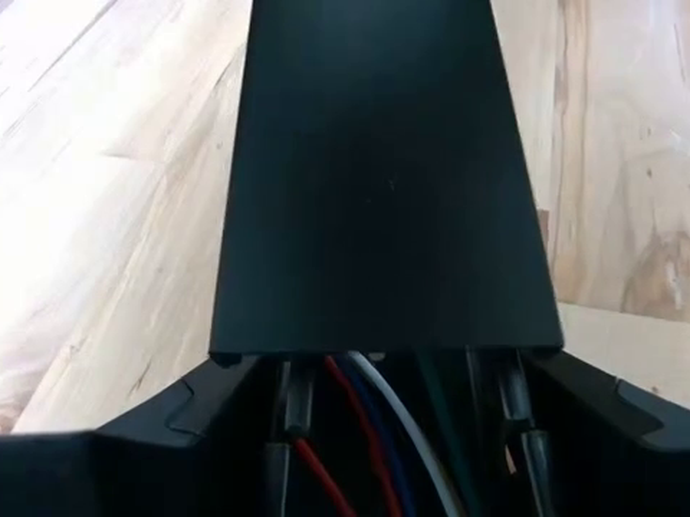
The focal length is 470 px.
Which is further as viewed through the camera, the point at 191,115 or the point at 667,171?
the point at 191,115

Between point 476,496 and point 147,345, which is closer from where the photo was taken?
point 476,496

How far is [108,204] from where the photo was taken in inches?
6.24

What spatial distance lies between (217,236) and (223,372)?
0.256ft

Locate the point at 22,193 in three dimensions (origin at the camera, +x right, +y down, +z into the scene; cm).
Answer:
(-11.5, -2.3, 16.6)

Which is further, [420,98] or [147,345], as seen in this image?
[147,345]

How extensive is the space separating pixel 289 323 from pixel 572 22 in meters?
0.183

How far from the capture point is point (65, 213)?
0.159 metres

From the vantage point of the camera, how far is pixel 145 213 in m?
0.155

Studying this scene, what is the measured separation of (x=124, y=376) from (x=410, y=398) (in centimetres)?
7.7

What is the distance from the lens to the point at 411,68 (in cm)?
9.2

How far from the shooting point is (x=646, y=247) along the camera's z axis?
127 mm

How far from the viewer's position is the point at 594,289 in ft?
0.403

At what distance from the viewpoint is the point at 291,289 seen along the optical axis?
7.2 cm

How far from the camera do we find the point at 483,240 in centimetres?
7.5

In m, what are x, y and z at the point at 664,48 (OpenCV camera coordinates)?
(0.118, -0.078, 0.169)

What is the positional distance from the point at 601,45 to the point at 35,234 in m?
0.214

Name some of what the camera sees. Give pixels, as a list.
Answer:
- cables (378, 455)
